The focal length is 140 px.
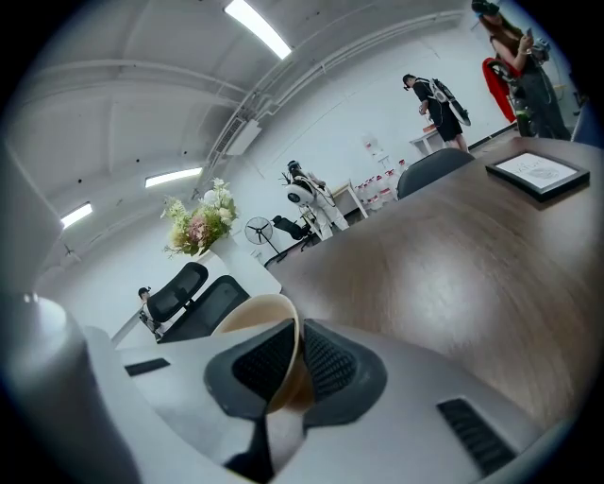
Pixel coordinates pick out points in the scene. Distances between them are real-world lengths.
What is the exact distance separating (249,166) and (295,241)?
228.6cm

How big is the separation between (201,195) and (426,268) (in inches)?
186.03

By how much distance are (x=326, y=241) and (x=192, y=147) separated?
3.60 m

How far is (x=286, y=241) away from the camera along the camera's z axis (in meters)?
3.93

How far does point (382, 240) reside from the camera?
0.943 feet

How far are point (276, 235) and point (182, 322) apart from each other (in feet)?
11.49

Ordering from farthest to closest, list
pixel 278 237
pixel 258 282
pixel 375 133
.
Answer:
pixel 278 237 > pixel 375 133 > pixel 258 282

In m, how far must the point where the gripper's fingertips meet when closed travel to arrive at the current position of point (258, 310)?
0.05

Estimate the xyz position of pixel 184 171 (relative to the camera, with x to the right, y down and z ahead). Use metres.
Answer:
(-2.120, -1.376, 1.973)

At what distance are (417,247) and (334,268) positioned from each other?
0.18 metres

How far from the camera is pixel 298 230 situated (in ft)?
10.56

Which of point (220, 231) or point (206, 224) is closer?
point (206, 224)

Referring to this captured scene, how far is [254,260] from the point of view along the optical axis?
1.322 ft

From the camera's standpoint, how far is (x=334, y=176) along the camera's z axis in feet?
8.93

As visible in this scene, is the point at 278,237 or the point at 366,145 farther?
the point at 278,237

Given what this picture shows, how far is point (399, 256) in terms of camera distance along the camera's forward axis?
0.711ft

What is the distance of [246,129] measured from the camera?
2246 mm

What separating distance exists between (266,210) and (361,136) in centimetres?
276.3

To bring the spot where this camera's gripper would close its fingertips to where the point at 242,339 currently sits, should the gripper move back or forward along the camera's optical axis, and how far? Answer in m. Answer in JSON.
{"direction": "back", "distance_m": 0.034}

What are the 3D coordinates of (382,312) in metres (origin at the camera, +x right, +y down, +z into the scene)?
(0.104, 0.084, 0.162)

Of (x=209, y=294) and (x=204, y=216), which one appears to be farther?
(x=209, y=294)

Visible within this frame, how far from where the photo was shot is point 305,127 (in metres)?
2.40

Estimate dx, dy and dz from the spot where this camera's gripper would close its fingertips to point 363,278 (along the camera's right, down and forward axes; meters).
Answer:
(0.116, 0.001, 0.132)

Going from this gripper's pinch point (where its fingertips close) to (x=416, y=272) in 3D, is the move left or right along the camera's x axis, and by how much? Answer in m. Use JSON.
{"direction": "right", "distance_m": 0.169}

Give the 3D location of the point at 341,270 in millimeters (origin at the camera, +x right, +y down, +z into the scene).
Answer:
(85, 50, 303)

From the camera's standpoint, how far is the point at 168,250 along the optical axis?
32.6cm

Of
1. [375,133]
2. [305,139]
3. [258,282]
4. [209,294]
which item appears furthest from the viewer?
[305,139]
